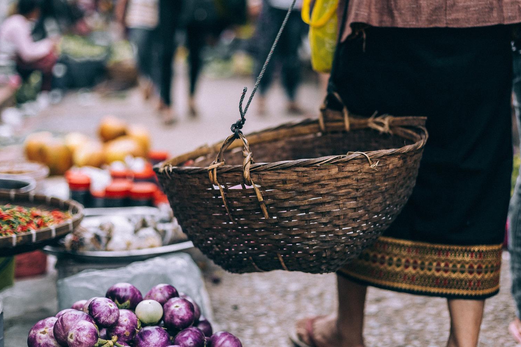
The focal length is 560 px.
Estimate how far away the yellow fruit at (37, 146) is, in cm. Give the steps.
Endpoints: (40, 131), (40, 162)
Actual size ≈ 22.9 cm
Apparent size = 162 − 131 = 31 px
Distance = focal length × actual size / apparent size = 560 × 22.9 / 31 = 413.7 cm
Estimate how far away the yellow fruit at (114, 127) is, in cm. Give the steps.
Endpoints: (98, 129), (127, 129)
Actual size ≈ 22.8 cm
Apparent size = 127 − 98 = 29 px
Distance = focal length × actual size / apparent size = 560 × 22.8 / 29 = 440.3 cm
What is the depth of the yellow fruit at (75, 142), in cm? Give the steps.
Endpoints: (69, 149), (87, 136)
Actual size ≈ 16.9 cm
Apparent size = √((87 − 69)² + (149 − 136)²) = 22 px
Distance = focal length × actual size / apparent size = 560 × 16.9 / 22 = 430.2 cm
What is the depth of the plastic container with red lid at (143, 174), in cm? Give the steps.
Endpoints: (132, 172), (155, 172)
Actual size ≈ 13.0 cm
Apparent size = 155 − 132 = 23 px
Distance = focal length × actual size / apparent size = 560 × 13.0 / 23 = 316.5 cm
